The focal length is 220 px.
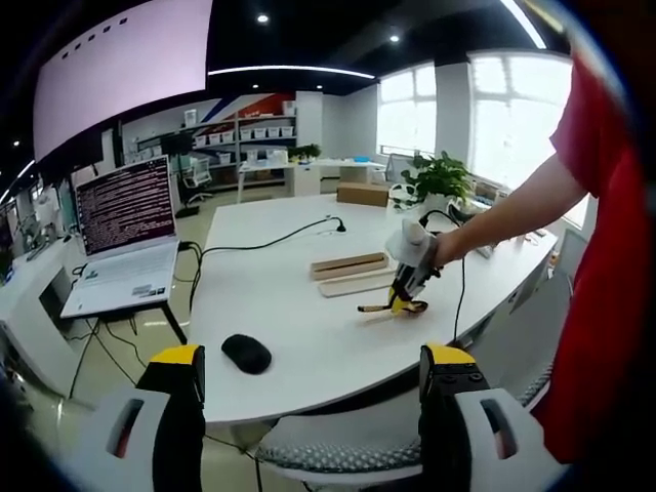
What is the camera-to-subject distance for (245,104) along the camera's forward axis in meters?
3.839

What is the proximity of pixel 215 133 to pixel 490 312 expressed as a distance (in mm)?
5024

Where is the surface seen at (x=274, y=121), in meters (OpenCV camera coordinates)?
(-1.107, -2.864, 4.198)

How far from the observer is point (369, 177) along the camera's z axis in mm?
3262

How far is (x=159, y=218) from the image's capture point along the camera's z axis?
0.488m

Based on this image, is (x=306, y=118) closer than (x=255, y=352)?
No

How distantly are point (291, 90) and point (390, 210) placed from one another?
4.739 m

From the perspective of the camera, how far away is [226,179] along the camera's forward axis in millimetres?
4184

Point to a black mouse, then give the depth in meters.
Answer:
[246, 355], 0.333 meters

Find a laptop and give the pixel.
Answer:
(123, 241)

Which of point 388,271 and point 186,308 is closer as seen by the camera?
point 388,271

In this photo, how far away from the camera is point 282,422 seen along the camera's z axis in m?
0.254

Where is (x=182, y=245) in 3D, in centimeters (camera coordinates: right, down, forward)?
(-39.7, -0.9, 52.2)

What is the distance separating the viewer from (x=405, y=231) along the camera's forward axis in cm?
34.8

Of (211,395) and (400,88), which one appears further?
(400,88)

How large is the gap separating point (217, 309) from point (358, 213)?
80.3cm

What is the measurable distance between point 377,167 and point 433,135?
1.094m

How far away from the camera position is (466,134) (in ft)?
6.974

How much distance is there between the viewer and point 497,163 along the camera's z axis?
6.139 ft

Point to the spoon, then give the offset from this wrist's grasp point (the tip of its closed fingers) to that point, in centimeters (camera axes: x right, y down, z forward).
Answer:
(387, 305), offset (14.6, 7.7, 33.2)
